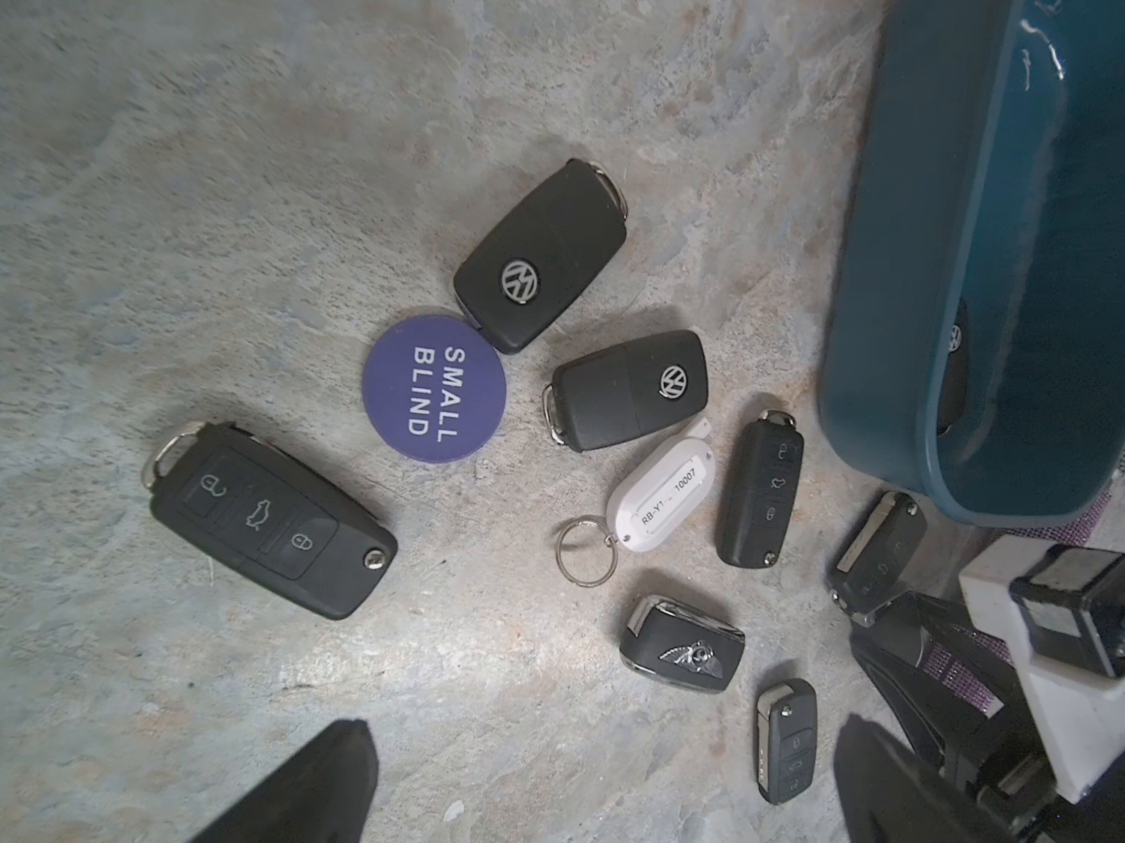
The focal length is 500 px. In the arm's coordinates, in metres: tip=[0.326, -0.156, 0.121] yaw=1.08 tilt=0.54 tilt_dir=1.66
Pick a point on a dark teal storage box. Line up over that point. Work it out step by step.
Dark teal storage box: at (911, 239)
Where the gripper would land: (481, 545)
Error right in the image ~ 0.162 m
Error up in the image ~ 0.108 m
Image right, in the arm's axes = (cos(yaw), sin(yaw)) = (cos(1.08), sin(1.08)) = (0.471, 0.882)
Image up, in the arm's axes = (-sin(yaw), cos(yaw)) = (-0.882, 0.471)
Move = error right * image right + error up * image up = 0.162 * (0.471, 0.882) + 0.108 * (-0.882, 0.471) = (-0.019, 0.194) m
Goal = tip + move = (0.326, -0.156) + (-0.019, 0.194) = (0.307, 0.038) m
Length of the move = sqrt((-0.019)**2 + 0.194**2) = 0.195 m
Lined up to begin with (within 0.02 m)? 0.195 >= 0.02, so no
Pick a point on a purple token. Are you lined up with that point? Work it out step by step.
Purple token: at (436, 382)
Where the gripper would land: (481, 545)
Error right in the image ~ -0.013 m
Error up in the image ~ 0.058 m
Image right, in the arm's axes = (cos(yaw), sin(yaw)) = (cos(1.08), sin(1.08)) = (0.471, 0.882)
Image up, in the arm's axes = (-sin(yaw), cos(yaw)) = (-0.882, 0.471)
Move = error right * image right + error up * image up = -0.013 * (0.471, 0.882) + 0.058 * (-0.882, 0.471) = (-0.057, 0.016) m
Goal = tip + move = (0.326, -0.156) + (-0.057, 0.016) = (0.269, -0.140) m
Length of the move = sqrt((-0.057)**2 + 0.016**2) = 0.059 m
Lined up (within 0.02 m)? 0.059 >= 0.02, so no
